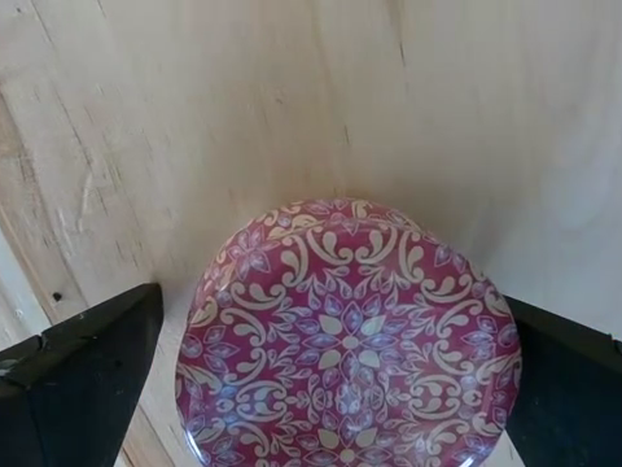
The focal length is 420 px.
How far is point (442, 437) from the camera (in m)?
0.07
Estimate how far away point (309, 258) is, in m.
0.07
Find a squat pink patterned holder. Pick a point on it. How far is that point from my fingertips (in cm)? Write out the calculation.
Where the fingertips would meet: at (310, 311), depth ≈ 11.0 cm
Squat pink patterned holder: at (350, 365), depth ≈ 7.0 cm
Ahead = object depth − fingertip depth = 7.0 − 11.0 = -4.0 cm
Right of the fingertips ≈ 0.3 cm
Down from the fingertips ≈ 0.2 cm
Total distance = √(ahead² + right² + down²) = √((-4.0)² + 0.3² + 0.2²) = 4.0 cm
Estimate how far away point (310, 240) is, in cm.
6.6
